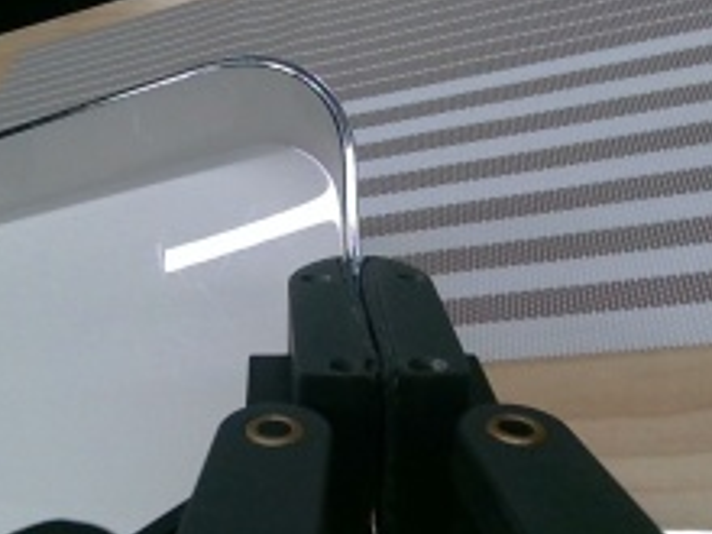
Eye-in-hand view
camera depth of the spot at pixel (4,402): 160 millimeters
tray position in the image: (66,357)
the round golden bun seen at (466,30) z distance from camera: no round golden bun in view
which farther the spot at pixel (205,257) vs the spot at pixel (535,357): the spot at pixel (535,357)
